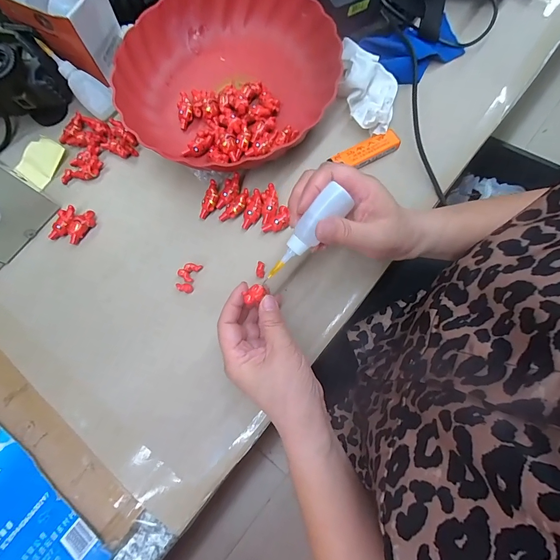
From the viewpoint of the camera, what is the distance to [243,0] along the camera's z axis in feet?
1.309

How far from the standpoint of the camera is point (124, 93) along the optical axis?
0.373 metres

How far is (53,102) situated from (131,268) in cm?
23.2

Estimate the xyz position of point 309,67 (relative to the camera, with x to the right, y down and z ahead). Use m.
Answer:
(0.035, -0.253, 0.392)

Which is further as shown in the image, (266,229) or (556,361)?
(266,229)

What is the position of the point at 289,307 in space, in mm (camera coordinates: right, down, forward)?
(9, 28, 337)

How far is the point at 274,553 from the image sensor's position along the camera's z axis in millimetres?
964

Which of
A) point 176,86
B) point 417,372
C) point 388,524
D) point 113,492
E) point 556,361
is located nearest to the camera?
point 556,361

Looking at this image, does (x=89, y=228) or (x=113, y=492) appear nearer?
(x=113, y=492)

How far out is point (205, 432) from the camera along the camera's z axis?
30.8 centimetres

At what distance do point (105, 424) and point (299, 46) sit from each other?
1.530 feet

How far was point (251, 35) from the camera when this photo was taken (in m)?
0.417

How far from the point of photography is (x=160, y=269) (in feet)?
1.171

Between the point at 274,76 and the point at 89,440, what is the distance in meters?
0.464

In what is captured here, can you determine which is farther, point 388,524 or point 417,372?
point 417,372

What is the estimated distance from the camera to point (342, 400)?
40.5cm

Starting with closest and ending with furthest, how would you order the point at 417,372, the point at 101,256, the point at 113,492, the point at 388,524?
1. the point at 388,524
2. the point at 417,372
3. the point at 113,492
4. the point at 101,256

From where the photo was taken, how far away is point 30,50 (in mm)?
366

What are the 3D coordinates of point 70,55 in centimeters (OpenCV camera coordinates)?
(-24.4, -26.2, 38.5)

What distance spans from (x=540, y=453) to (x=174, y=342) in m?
0.292

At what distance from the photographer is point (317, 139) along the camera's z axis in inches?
15.09

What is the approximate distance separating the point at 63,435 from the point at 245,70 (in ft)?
1.542

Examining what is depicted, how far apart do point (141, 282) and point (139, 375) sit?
0.318ft
